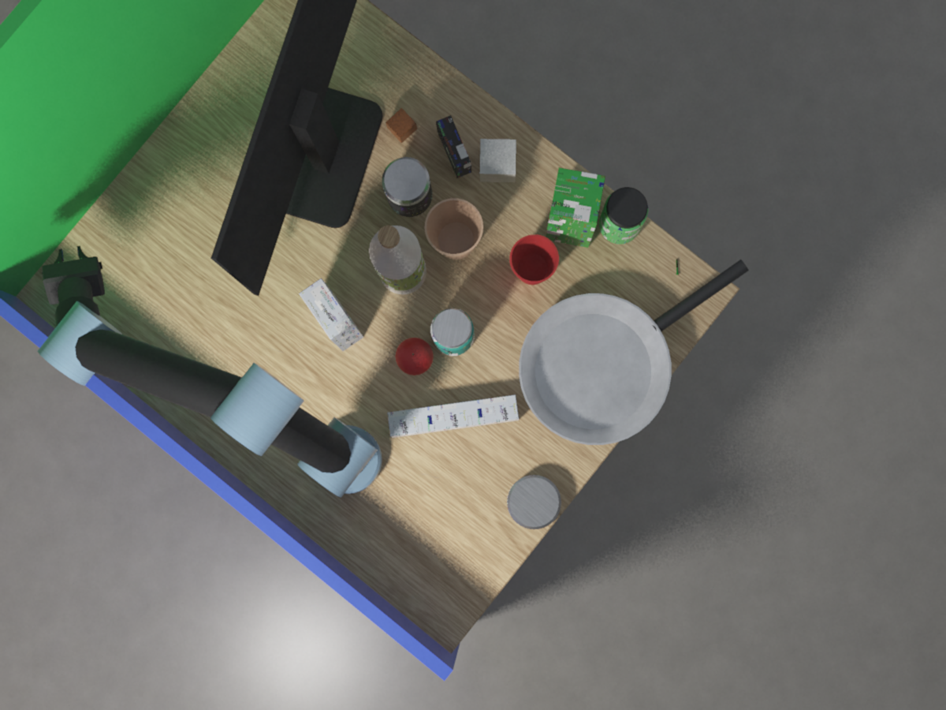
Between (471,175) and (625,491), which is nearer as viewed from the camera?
(471,175)

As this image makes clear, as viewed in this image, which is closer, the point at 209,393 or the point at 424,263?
the point at 209,393

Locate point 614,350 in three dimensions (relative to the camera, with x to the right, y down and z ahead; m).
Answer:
(0.227, -0.007, 2.199)

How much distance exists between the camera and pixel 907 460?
284.4 centimetres

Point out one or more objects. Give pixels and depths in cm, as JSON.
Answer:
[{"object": "cup", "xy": [534, 259], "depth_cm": 221.7}, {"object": "block", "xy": [401, 125], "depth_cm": 221.2}]

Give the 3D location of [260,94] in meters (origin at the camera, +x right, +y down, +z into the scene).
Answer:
(-0.350, -0.429, 2.258)

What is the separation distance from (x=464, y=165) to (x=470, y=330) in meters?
0.270

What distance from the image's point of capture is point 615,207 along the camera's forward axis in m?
2.093

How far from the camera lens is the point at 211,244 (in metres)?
2.233

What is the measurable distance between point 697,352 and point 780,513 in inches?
14.74

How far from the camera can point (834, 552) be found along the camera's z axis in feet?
9.275

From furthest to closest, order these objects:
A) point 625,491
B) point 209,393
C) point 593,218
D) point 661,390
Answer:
point 625,491 > point 661,390 > point 593,218 > point 209,393

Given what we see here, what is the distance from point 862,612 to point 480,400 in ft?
3.689

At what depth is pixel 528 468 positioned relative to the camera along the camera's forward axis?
2.186 m

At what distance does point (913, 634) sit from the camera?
9.209ft

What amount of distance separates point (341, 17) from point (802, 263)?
4.074ft

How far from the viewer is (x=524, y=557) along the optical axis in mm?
2171

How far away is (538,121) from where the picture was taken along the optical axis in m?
2.934
